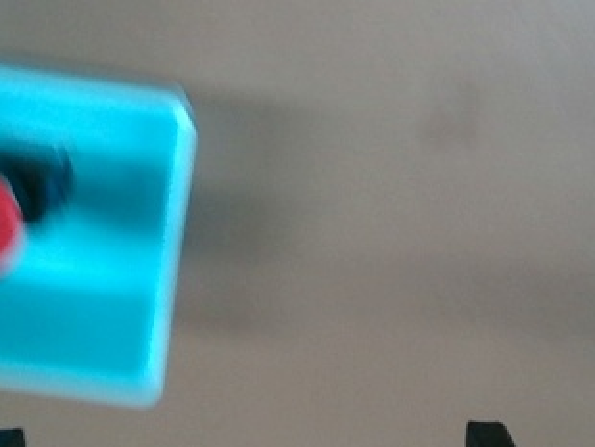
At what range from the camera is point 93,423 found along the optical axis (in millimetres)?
356

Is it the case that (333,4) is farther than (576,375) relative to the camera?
No

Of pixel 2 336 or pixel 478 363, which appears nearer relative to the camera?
pixel 2 336

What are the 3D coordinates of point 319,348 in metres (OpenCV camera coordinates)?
(0.010, 0.057, 0.348)

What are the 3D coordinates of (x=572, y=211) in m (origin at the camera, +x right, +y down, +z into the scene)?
(0.123, -0.005, 0.332)

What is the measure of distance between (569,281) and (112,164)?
0.211 metres

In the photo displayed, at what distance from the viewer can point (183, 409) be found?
356 mm

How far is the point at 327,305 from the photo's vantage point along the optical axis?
0.342 meters

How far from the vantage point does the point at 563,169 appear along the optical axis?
32.6 cm

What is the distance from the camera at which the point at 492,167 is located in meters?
0.325

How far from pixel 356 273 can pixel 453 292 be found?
4.6 cm

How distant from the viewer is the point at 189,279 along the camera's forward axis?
33.5 centimetres

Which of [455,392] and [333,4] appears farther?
[455,392]

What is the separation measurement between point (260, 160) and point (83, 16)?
0.309 feet

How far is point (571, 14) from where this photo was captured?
0.305 m

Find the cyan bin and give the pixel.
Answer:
[166, 252]

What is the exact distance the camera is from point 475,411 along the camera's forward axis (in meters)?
0.362

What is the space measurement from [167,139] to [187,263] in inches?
2.25
